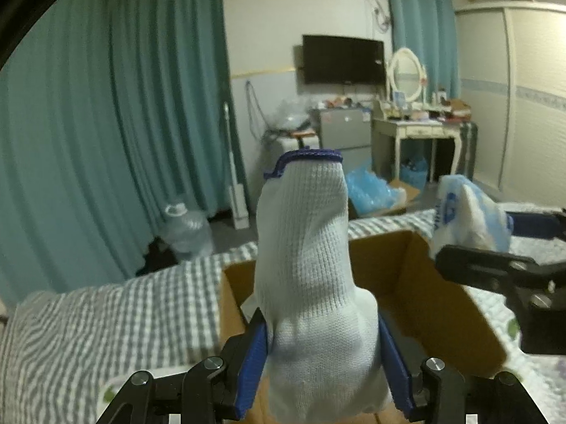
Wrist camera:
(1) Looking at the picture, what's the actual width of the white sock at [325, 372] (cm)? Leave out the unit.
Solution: 4.0
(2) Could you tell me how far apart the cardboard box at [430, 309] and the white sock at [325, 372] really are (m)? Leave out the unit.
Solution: 0.214
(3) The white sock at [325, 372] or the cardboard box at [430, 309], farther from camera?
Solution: cardboard box
